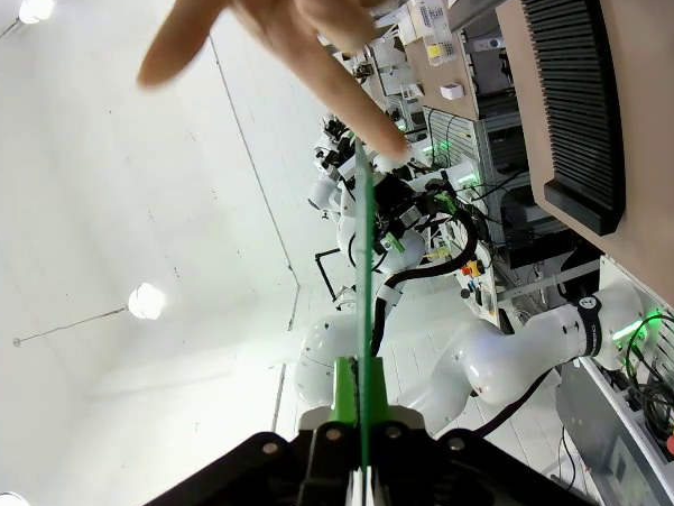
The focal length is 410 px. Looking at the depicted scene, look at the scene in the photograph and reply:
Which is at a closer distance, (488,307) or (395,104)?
(488,307)

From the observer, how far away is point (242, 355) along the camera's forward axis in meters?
4.592

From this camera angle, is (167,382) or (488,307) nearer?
(488,307)

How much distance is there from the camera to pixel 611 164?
0.439 m

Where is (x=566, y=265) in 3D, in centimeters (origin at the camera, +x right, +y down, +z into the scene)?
(132.1, 6.2, 206.4)

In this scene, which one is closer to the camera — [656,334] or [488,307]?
[656,334]

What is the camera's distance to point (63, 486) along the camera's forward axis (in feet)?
9.880

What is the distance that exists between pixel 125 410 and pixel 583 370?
186.27 inches

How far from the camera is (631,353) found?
0.658 meters

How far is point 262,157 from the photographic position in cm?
479.7

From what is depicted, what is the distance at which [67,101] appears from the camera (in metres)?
4.211

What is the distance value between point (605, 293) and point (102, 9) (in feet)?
18.272

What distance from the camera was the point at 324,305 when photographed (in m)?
5.153

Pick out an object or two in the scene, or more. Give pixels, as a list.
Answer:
- PCB [367,325]

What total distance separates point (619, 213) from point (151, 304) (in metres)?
3.626

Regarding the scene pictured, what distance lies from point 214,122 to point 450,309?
352.1cm

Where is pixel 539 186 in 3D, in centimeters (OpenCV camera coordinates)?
(40.8, -13.6, 73.8)

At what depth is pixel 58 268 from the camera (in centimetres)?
449.7
